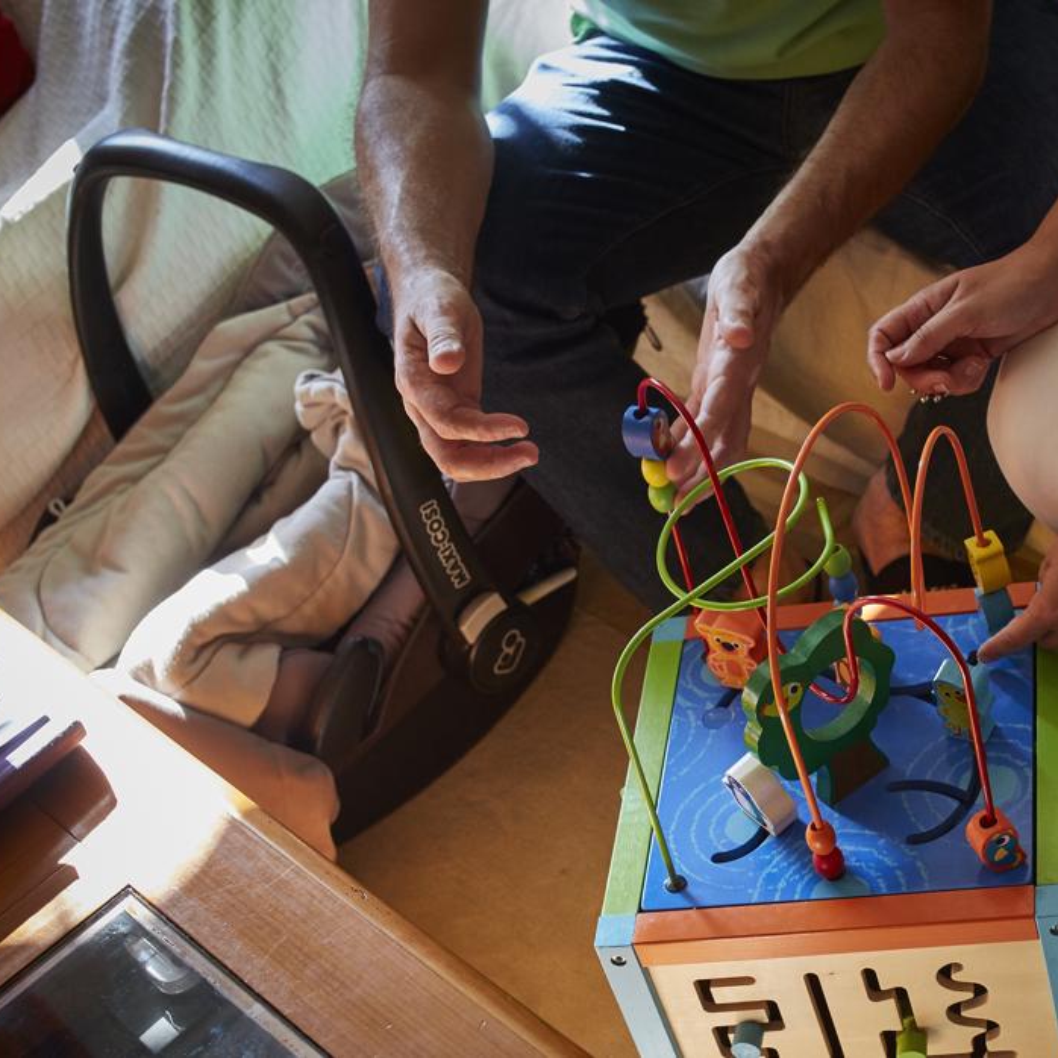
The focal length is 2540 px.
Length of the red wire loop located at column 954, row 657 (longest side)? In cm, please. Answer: around 18.8 cm
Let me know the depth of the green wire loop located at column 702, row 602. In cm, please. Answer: around 192.1 cm
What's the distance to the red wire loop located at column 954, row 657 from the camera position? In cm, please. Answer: around 191.2 cm
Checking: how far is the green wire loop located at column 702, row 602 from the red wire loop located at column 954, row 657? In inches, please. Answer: around 7.6 in
